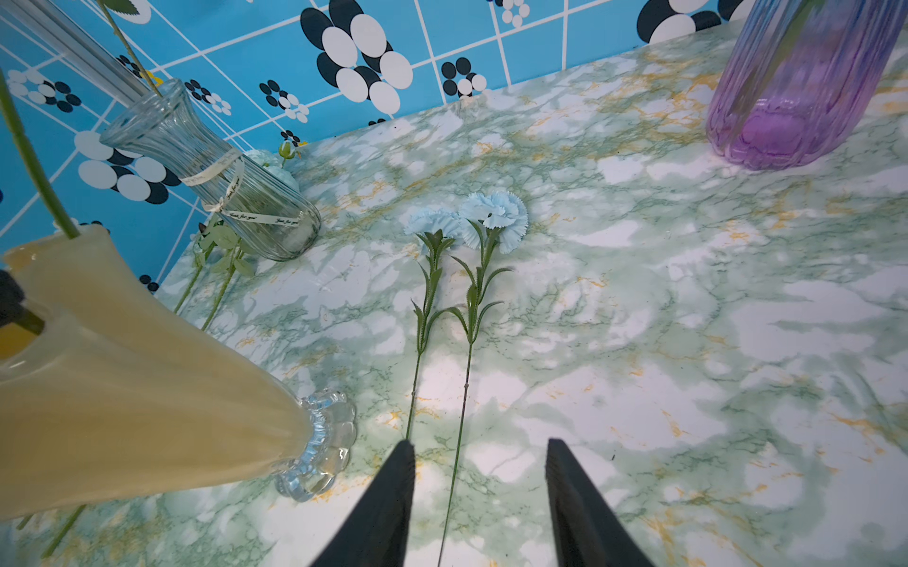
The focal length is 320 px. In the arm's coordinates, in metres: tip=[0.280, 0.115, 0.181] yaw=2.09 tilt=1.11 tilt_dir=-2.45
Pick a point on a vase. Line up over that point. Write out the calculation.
Vase: pixel (811, 52)
Going straight down, the gripper lands at: (549, 494)
Error right in the image ~ 0.238 m
Error up in the image ~ 0.252 m
Image right, in the arm's axes = (cos(yaw), sin(yaw)) = (cos(2.09), sin(2.09)) = (-0.496, 0.868)
Image up, in the arm's axes = (-sin(yaw), cos(yaw)) = (-0.868, -0.496)
Move = error right * image right + error up * image up = 0.238 * (-0.496, 0.868) + 0.252 * (-0.868, -0.496) = (-0.337, 0.082) m
Target = tip + move = (0.280, 0.115) + (-0.337, 0.082) = (-0.057, 0.197) m
Distance to move = sqrt((-0.337)**2 + 0.082**2) = 0.347 m
Already lined up (within 0.02 m)? 0.347 >= 0.02, so no
